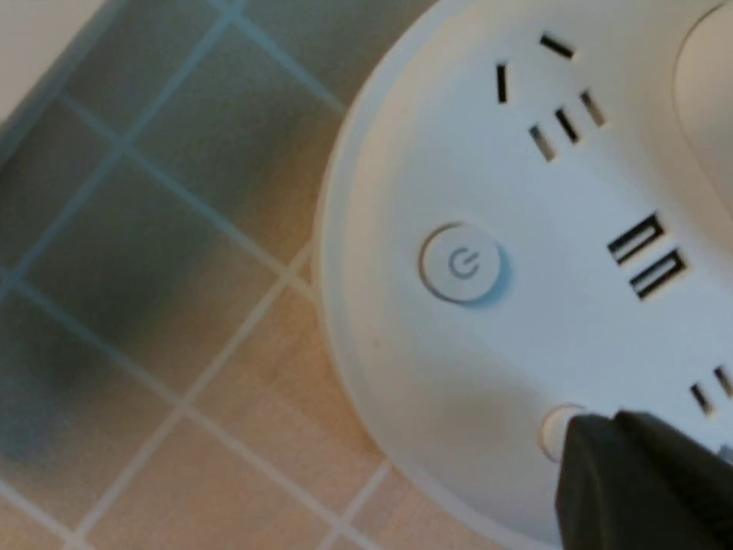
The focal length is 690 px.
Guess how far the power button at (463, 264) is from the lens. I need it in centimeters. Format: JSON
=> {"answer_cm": 13.3}
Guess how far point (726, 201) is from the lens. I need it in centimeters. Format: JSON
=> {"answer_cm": 13.7}
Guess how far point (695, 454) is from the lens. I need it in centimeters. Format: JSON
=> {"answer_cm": 9.8}
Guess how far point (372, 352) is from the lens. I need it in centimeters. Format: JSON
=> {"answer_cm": 13.5}
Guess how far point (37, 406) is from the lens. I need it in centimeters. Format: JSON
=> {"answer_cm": 15.4}
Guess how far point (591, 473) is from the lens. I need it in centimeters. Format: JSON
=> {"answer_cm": 9.3}
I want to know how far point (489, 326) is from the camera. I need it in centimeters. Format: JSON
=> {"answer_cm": 13.5}
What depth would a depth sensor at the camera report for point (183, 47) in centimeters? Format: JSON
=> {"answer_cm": 15.6}
